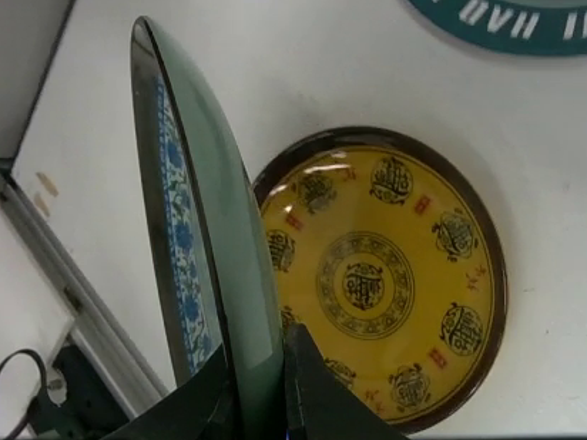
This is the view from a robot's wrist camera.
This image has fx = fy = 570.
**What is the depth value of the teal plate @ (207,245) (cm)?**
11.5

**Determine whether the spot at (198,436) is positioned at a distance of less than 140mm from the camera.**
yes

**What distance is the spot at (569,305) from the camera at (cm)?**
23.0

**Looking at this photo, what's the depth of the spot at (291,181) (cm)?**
29.4

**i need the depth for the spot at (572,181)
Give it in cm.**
22.8

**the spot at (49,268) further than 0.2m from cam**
yes

